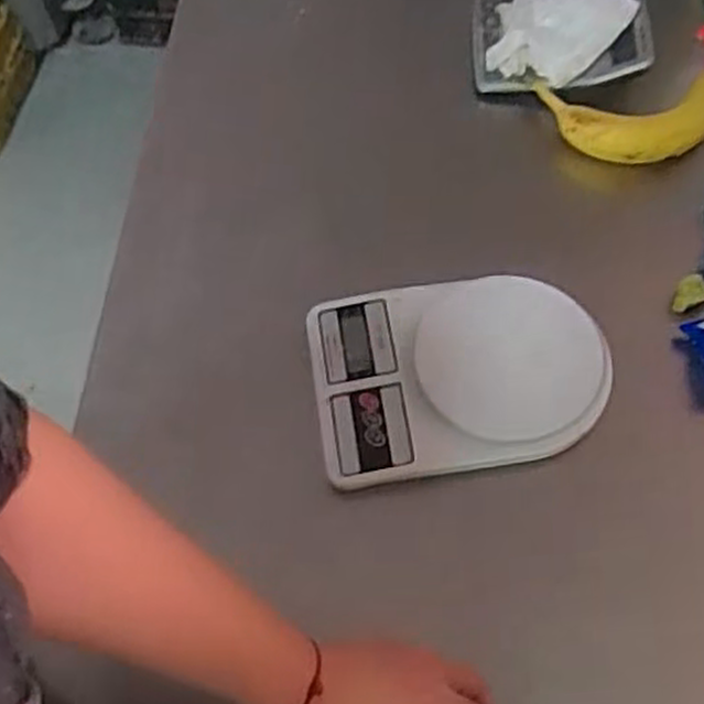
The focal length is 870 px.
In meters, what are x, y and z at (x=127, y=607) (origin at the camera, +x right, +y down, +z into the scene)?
(-0.105, 0.121, 0.411)

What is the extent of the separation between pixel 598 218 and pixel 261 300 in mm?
336

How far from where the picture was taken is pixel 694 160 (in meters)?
0.82

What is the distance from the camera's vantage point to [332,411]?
2.168 ft

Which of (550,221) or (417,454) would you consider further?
(550,221)

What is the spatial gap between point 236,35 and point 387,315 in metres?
0.66

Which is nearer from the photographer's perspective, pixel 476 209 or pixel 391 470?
pixel 391 470

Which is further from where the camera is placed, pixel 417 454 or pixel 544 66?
pixel 544 66

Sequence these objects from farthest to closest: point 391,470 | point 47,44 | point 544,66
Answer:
point 47,44, point 544,66, point 391,470

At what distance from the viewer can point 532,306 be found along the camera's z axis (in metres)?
0.67

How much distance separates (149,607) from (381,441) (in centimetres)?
25.9

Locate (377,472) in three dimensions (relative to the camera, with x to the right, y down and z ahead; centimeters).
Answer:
(1.9, 8.7, 62.4)

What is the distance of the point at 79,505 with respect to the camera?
39.7 cm

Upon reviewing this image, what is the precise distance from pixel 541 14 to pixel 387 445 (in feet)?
1.50

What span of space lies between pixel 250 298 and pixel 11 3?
1.33 metres

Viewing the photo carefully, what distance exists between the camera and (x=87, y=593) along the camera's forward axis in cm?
40.4

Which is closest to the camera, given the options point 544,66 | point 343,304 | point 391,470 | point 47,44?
point 391,470

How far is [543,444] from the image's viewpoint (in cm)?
62.0

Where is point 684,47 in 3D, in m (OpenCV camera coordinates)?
(0.353, -0.321, 0.920)

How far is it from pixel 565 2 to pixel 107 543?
68.5 cm

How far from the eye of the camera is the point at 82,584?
40.3 cm

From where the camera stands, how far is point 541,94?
0.82m

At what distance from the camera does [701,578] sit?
0.63 metres
